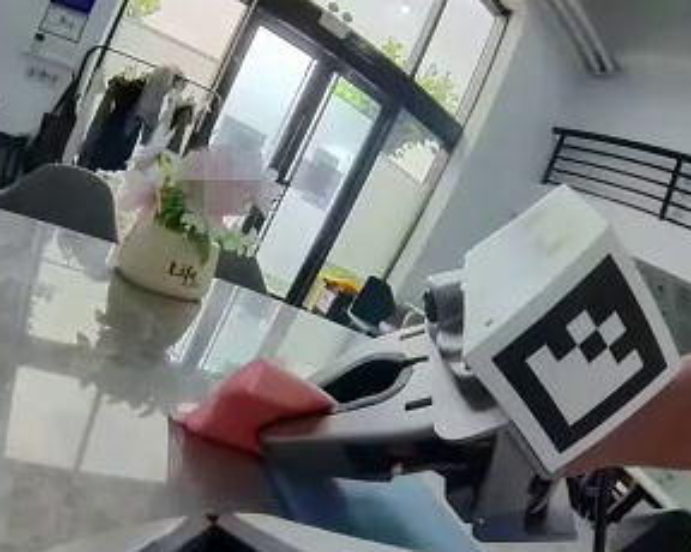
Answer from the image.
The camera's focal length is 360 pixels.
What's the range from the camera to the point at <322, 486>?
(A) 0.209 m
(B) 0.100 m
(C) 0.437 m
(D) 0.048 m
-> (A)
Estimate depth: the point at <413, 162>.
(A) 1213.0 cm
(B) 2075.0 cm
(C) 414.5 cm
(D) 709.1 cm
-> (C)
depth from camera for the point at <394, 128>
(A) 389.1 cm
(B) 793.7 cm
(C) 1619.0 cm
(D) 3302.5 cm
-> (A)
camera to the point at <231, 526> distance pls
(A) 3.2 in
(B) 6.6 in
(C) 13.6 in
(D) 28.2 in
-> (A)
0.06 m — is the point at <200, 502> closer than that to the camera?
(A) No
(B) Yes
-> (A)
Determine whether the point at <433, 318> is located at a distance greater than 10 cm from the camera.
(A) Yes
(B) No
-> (A)
